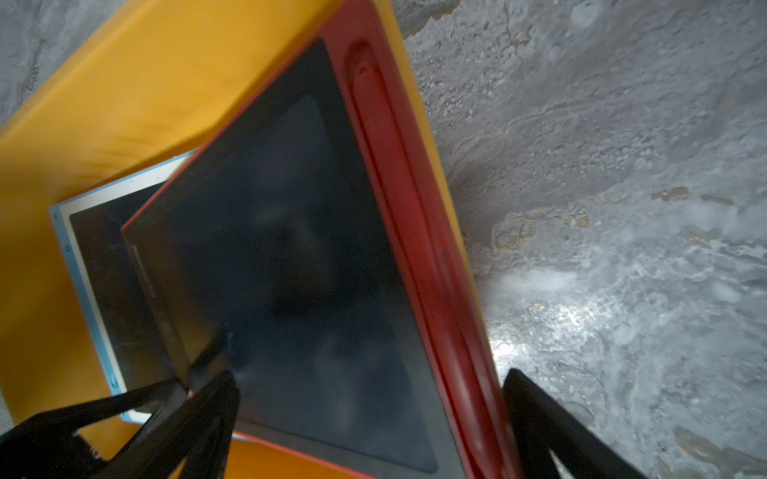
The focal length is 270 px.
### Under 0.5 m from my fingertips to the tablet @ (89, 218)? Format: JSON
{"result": true}

